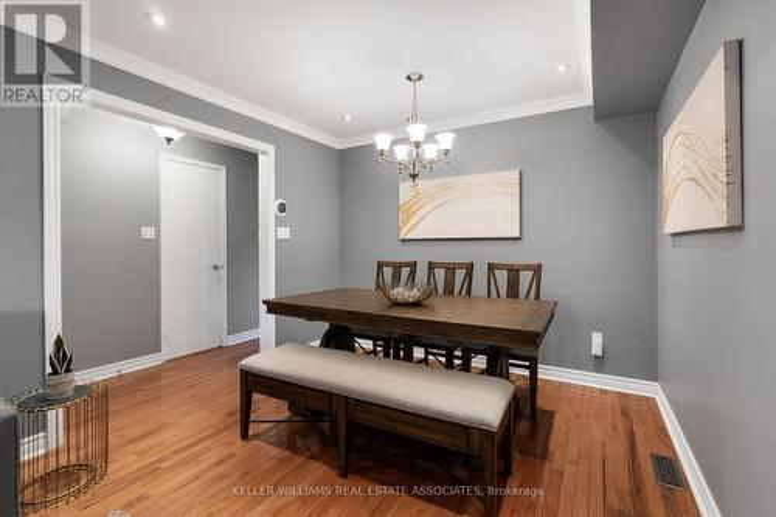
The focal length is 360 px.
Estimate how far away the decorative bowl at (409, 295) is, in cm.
234.0
